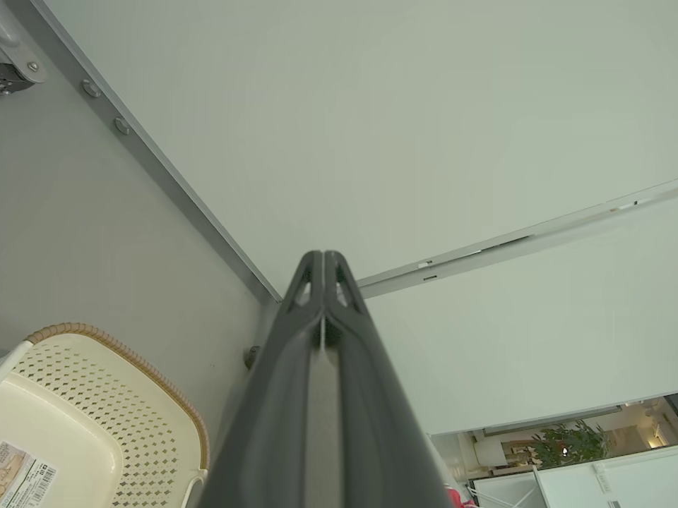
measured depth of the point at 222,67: 0.56 m
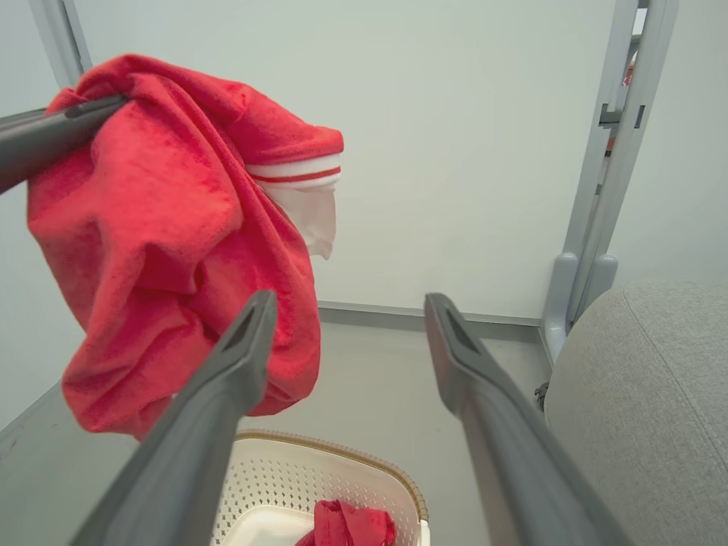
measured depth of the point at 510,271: 0.75 m
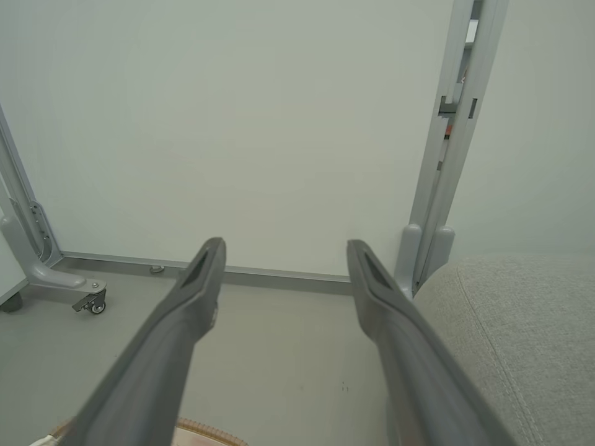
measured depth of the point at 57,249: 0.79 m
